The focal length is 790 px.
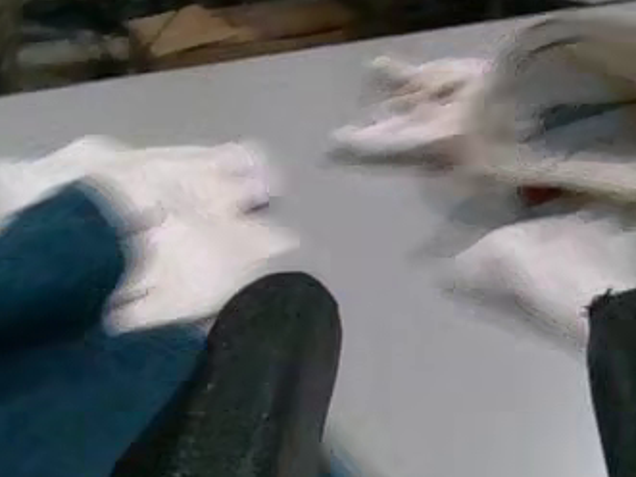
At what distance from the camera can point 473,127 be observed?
1.220ft

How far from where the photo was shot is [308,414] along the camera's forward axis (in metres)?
0.080

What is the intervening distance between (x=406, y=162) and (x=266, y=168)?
8.1 cm

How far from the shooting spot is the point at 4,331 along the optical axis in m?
0.221

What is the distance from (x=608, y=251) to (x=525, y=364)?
7.4cm

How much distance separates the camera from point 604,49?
14.16 inches

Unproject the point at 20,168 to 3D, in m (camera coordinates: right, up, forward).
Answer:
(-0.138, 0.032, 0.384)

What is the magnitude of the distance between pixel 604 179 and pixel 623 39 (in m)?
0.066

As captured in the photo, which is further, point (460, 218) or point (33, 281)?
point (460, 218)

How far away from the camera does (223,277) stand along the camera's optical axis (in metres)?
0.340

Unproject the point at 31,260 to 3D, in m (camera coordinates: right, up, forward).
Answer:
(-0.078, -0.006, 0.224)

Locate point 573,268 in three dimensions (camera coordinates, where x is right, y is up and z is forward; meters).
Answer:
(0.106, -0.012, 0.318)

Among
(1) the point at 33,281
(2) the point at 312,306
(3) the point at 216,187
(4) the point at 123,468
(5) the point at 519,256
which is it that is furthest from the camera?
(3) the point at 216,187

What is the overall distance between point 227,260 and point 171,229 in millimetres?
38

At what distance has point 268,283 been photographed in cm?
9.6

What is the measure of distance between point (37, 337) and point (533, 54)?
0.253m

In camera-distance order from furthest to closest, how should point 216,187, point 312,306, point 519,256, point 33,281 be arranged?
1. point 216,187
2. point 519,256
3. point 33,281
4. point 312,306

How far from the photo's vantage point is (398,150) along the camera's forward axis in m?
0.459

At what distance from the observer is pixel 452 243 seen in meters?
0.369

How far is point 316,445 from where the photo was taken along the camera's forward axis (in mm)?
85

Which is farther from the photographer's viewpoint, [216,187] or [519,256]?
[216,187]

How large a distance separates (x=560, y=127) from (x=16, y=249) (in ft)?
0.889
